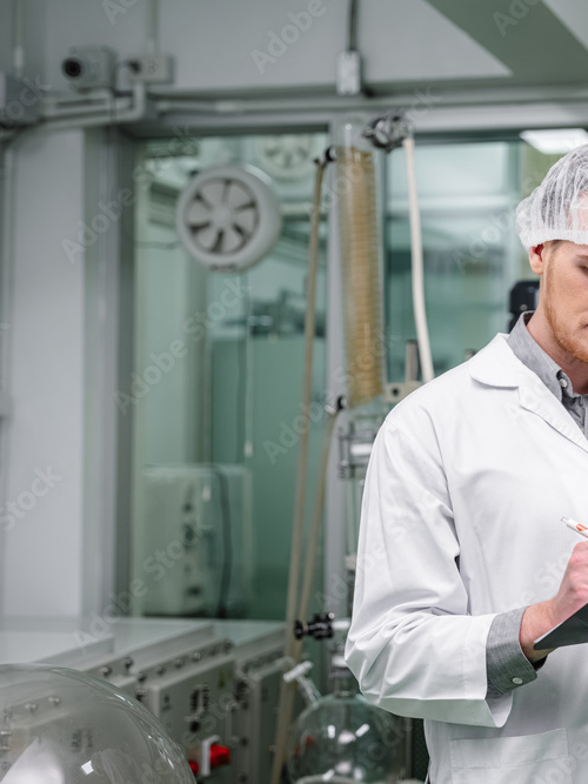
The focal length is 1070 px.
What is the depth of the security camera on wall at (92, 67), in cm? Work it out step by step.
Edges: (60, 67), (116, 67)
Physical size ≈ 15.8 cm
Size in the image = 116 - 60 = 56 px
Distance from the camera = focal length * physical size / size in the image = 1070 * 15.8 / 56 = 301.9 cm
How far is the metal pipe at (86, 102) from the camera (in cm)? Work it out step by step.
Edges: (40, 111), (148, 102)
Physical size ≈ 31.1 cm
Size in the image = sqrt((148 - 40)^2 + (111 - 102)^2) = 108 px
Distance from the camera = focal length * physical size / size in the image = 1070 * 31.1 / 108 = 308.1 cm
